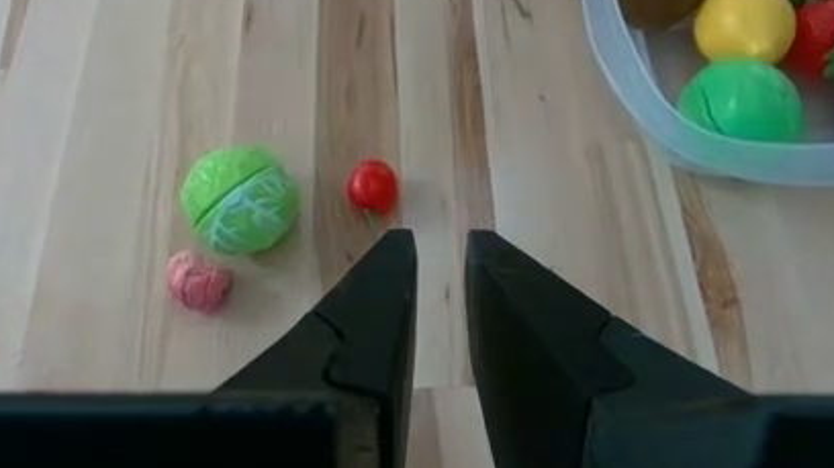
<question>If the arm must approach the green cabbage from the side without crossing over the red tomato near (371,186) in the image, should it come from the left or right?
[1] left
[2] right</question>
<answer>1</answer>
<question>If the robot was trying to centre the green cabbage, did its aim overshoot to the right?
[1] no
[2] yes</question>
<answer>2</answer>
